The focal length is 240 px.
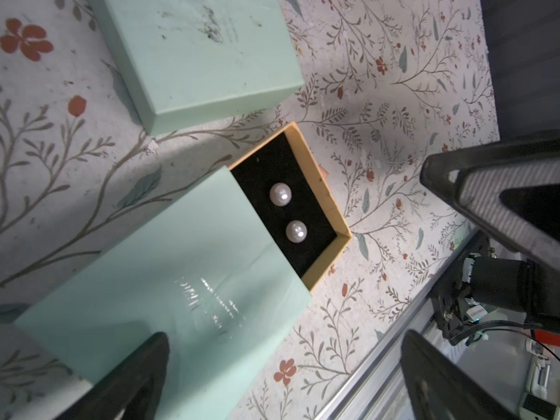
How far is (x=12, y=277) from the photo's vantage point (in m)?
0.102

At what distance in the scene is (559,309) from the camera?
0.794 ft

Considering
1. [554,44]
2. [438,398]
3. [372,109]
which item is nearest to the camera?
[438,398]

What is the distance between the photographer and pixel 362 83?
23.6 cm

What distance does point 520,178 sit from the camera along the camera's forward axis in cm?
8.3

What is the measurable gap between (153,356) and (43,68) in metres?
0.129

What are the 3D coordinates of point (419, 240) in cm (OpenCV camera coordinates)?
(17.2, 3.5, 28.8)

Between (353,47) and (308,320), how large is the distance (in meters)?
0.241

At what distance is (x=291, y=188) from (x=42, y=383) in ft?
0.523

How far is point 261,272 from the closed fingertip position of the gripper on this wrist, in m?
0.037

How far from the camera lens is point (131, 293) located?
91 mm

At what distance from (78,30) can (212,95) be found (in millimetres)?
72

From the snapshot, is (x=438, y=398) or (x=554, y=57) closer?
(x=438, y=398)

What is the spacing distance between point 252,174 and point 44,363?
0.440ft

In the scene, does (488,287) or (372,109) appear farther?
(488,287)

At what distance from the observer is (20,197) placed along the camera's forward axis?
10.4cm

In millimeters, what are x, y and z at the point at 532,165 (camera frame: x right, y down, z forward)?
(88, -15, 81)

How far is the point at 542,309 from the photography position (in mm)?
255

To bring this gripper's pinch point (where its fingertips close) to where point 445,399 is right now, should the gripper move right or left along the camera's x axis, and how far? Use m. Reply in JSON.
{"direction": "right", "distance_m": 0.048}

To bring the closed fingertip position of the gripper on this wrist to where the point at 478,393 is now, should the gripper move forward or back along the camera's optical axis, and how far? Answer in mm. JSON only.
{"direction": "back", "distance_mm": 32}

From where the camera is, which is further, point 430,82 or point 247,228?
point 430,82

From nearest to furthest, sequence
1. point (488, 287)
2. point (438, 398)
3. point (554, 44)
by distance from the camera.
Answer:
point (438, 398) < point (488, 287) < point (554, 44)

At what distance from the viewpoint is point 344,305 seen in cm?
21.4

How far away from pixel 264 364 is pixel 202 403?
0.106 ft

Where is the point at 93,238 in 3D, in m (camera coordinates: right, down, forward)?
(-0.092, 0.013, 0.117)

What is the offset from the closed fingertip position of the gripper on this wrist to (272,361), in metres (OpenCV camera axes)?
(-0.007, 0.052, 0.075)

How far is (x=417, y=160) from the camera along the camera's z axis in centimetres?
29.1
